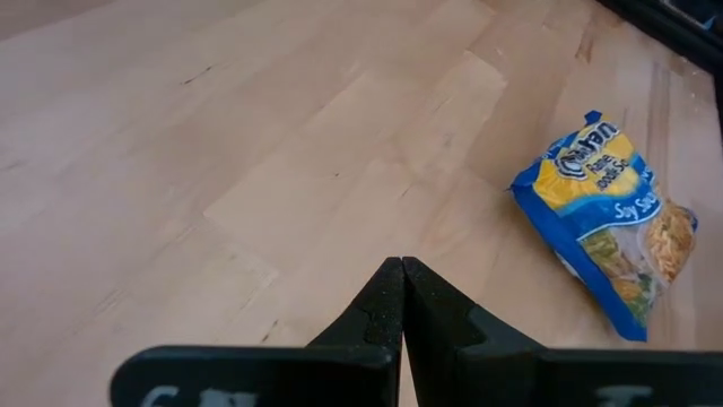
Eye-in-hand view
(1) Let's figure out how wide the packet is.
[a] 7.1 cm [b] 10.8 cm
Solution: b
